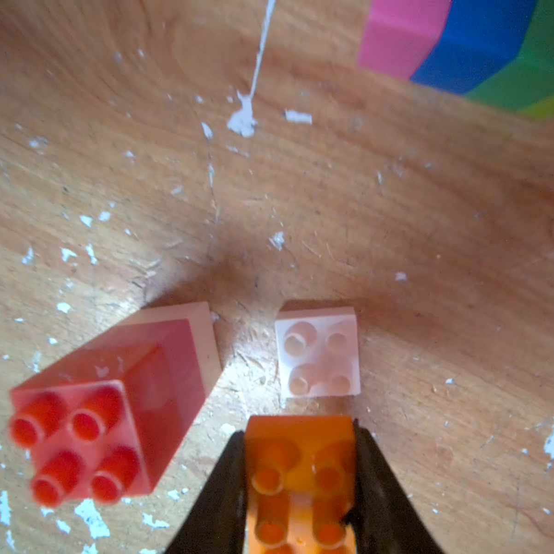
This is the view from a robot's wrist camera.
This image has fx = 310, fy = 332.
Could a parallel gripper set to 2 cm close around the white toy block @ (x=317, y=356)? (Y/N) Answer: N
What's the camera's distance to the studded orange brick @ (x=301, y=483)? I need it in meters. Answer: That's 0.086 m.
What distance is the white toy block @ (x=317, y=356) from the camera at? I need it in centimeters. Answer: Approximately 12.7 cm.
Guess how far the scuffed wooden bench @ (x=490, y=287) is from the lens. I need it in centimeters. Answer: Somewhere near 12.2 cm.
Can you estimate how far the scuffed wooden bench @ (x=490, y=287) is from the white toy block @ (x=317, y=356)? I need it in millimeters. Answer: 73 mm
